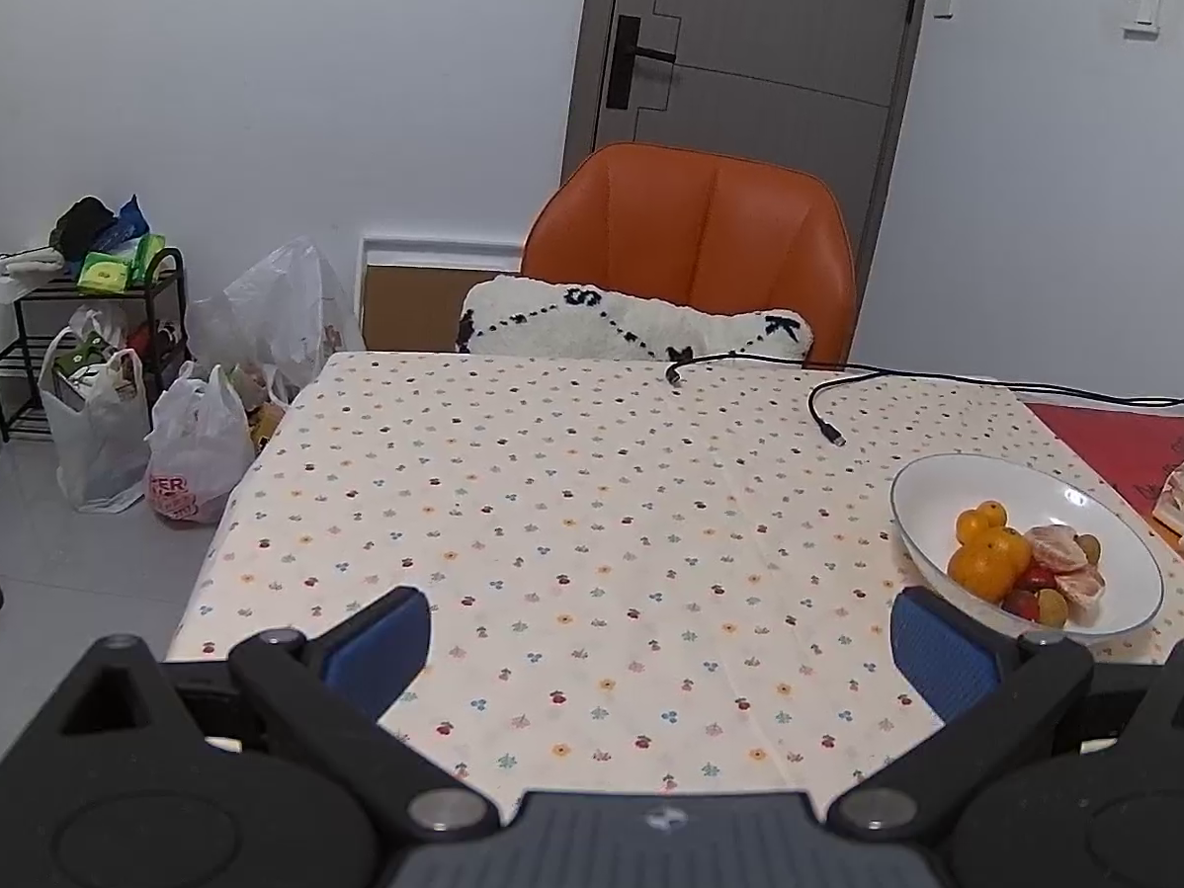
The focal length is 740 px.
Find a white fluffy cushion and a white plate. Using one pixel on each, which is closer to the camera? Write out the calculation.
White fluffy cushion: at (509, 314), depth: about 95.2 cm
White plate: at (931, 489), depth: about 50.0 cm
Depths: 50.0 < 95.2
Closer: white plate
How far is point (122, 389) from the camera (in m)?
1.292
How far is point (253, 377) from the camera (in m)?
1.481
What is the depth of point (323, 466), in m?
0.458
